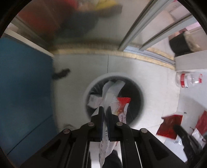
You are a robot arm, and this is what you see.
The spot at x=145, y=33 or the spot at x=110, y=121, which one's closer?

The spot at x=110, y=121 is the nearer one.

Which is closer to where the photo was taken from, the spot at x=88, y=73 or the spot at x=41, y=114?

It looks like the spot at x=41, y=114 is nearer.

What's the distance to the spot at x=82, y=131 from the camera position? Give it in m. Round it.

The camera is 0.07 m from the spot at x=82, y=131.

Check which of the spot at x=67, y=69 and the spot at x=47, y=56 is farther from the camera.

The spot at x=67, y=69 is the farther one.

I'm wondering how far the spot at x=88, y=73 is from the spot at x=82, y=131. Give it in m. Round it.

Roughly 0.48 m in a straight line.

